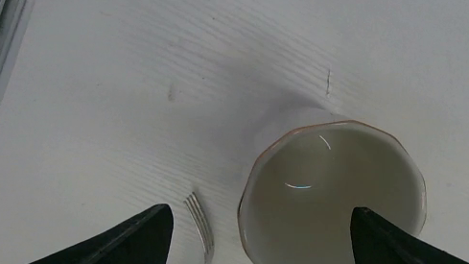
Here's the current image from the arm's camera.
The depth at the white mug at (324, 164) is 26.9 cm.
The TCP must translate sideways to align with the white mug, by 4.1 cm right.
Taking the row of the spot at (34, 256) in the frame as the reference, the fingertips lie above it.
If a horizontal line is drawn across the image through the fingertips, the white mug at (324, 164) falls above it.
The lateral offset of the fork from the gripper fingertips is 5.5 cm left.
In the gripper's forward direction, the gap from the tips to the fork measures 7.4 cm.
